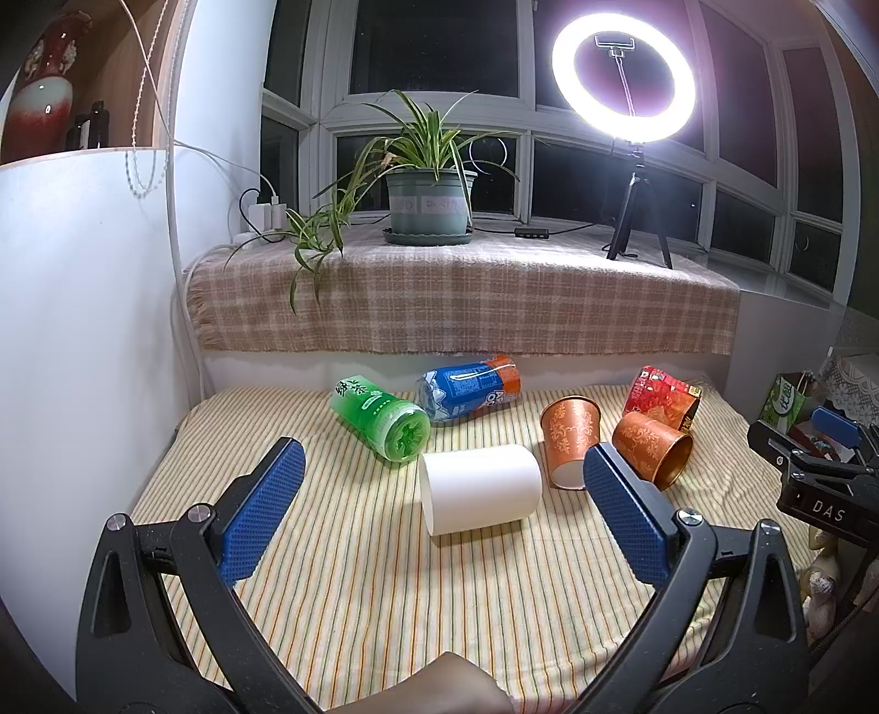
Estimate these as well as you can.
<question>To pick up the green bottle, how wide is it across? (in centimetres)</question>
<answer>5.8 cm.</answer>
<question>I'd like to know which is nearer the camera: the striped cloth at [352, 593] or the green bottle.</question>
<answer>The striped cloth.</answer>
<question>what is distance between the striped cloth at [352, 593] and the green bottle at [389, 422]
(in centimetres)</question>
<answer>17.1 cm.</answer>
